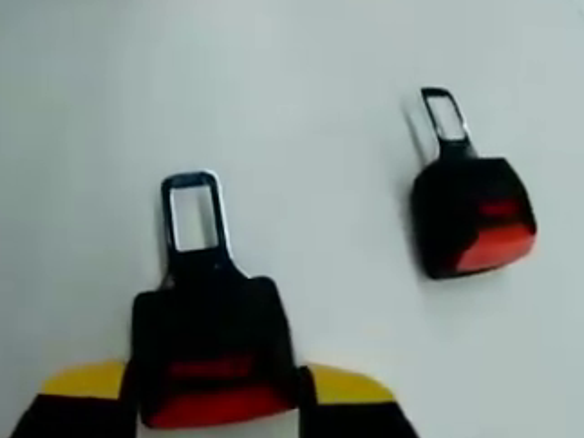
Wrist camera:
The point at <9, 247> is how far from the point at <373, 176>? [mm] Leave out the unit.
157
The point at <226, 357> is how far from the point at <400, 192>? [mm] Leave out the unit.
102
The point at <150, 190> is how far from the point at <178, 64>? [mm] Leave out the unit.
67
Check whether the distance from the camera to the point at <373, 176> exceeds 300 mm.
No
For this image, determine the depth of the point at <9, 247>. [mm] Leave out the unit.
124
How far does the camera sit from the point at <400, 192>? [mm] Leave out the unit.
165
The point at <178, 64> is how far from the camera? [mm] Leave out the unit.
166
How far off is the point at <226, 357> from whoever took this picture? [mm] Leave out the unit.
108
